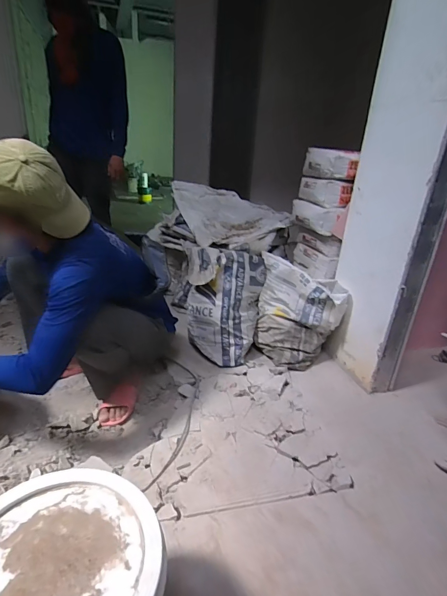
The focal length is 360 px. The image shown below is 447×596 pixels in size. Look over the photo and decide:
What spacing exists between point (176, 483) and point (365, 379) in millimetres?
855

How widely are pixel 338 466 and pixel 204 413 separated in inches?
18.34

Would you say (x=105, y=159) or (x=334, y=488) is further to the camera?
(x=105, y=159)

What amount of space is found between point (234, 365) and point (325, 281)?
1.727 ft

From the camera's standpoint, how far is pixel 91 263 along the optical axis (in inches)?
37.41

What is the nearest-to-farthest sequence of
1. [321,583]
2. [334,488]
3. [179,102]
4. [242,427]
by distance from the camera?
[321,583], [334,488], [242,427], [179,102]

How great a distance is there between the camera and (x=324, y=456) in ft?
3.687

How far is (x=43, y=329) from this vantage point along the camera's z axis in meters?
0.897

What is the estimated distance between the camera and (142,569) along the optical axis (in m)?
0.502

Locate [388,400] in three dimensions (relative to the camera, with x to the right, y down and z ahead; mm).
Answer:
(654, 405, 1414)

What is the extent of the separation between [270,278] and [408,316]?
1.819ft

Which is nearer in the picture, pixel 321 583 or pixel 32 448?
pixel 321 583

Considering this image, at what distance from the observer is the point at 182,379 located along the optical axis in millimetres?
1430

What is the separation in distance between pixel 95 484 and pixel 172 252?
5.072 feet

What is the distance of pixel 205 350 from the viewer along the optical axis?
1551 mm

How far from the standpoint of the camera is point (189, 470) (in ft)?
3.425

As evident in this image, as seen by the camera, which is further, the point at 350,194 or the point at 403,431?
the point at 350,194

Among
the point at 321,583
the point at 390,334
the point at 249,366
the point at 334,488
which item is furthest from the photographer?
the point at 249,366

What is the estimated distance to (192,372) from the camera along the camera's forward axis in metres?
1.469

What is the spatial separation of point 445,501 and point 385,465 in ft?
0.586

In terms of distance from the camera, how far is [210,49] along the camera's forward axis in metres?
2.428

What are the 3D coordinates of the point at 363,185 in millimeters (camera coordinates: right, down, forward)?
(536, -430, 1362)

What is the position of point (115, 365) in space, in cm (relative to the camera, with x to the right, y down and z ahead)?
(-34.0, 21.2, 112.1)
